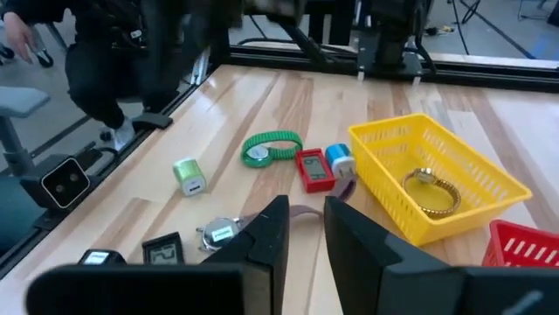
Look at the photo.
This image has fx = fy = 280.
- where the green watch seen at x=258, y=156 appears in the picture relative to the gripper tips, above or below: above
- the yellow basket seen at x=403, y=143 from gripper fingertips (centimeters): 30.4
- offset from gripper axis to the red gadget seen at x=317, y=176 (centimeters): right by 3.4; down by 8.4
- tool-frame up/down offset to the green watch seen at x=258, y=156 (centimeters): down by 7.2
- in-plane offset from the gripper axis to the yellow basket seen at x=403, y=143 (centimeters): right by 15.0; down by 5.7
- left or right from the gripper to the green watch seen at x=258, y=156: left
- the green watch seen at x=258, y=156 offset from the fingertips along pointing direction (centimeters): 25.3
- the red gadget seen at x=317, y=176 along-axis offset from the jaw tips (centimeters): 21.6
